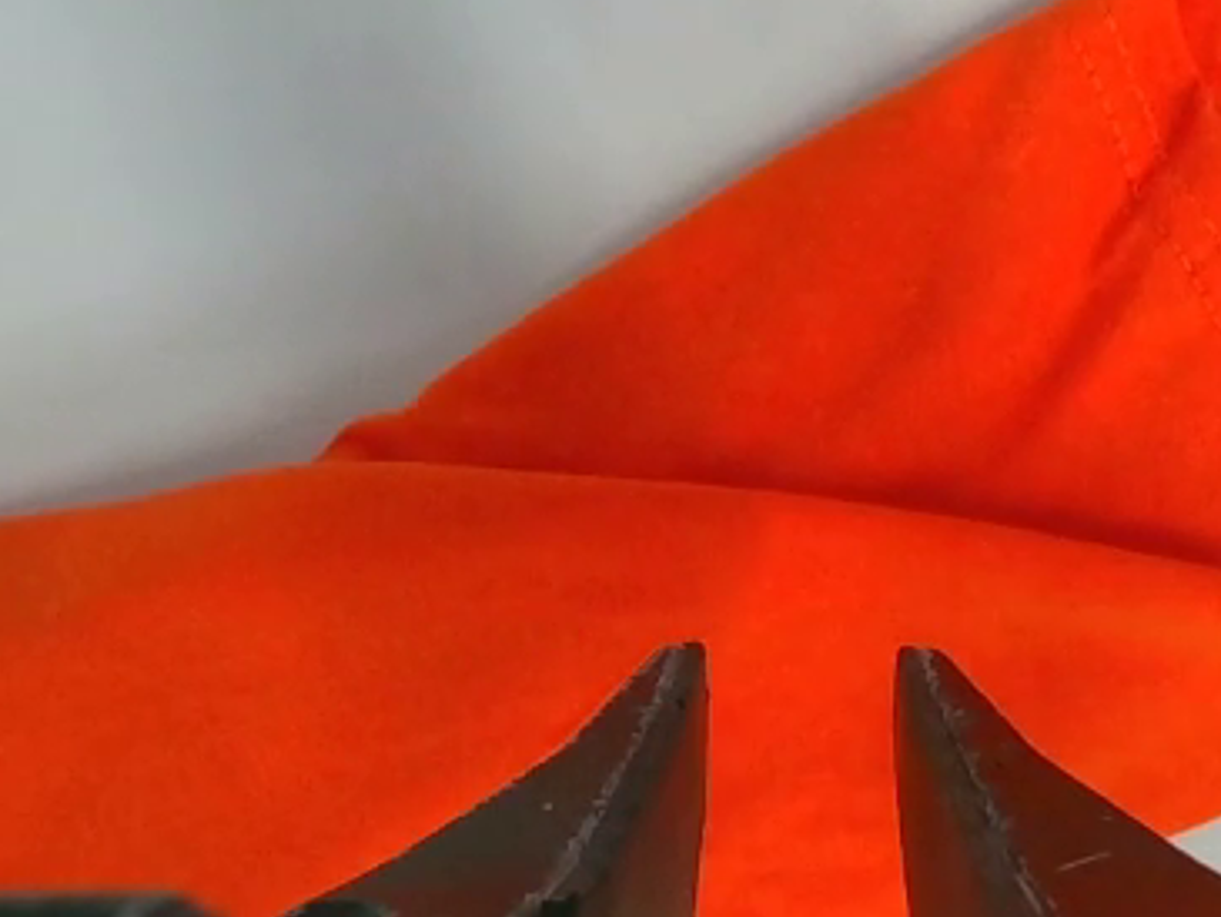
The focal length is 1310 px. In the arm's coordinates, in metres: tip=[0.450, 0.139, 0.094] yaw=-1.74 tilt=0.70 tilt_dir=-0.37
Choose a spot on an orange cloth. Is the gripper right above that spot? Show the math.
Orange cloth: pixel (824, 446)
Where the gripper would land: (743, 566)
Offset right in the image ≈ 0.014 m
Offset up in the image ≈ 0.017 m
Image right, in the arm's axes = (cos(yaw), sin(yaw)) = (cos(-1.74), sin(-1.74)) = (-0.168, -0.986)
Image up, in the arm's axes = (-sin(yaw), cos(yaw)) = (0.986, -0.168)
Move = offset right × image right + offset up × image up = 0.014 × (-0.168, -0.986) + 0.017 × (0.986, -0.168) = (0.014, -0.017) m
New position = tip + move = (0.450, 0.139) + (0.014, -0.017) = (0.464, 0.122) m
Length of the move = √(0.014² + (-0.017)²) = 0.022 m
Lined up (within 0.02 m)? 0.022 ≥ 0.02, so no
